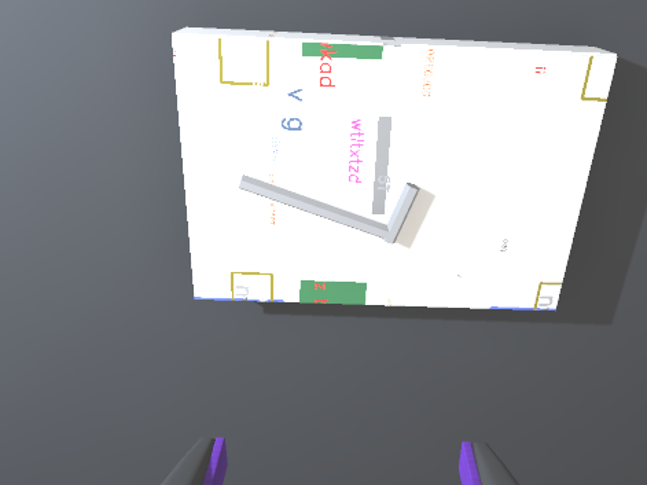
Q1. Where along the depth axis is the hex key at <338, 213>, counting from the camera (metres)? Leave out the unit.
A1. 0.249

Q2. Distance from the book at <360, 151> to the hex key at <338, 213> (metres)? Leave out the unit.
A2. 0.028

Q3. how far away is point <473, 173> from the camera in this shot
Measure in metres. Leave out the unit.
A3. 0.245

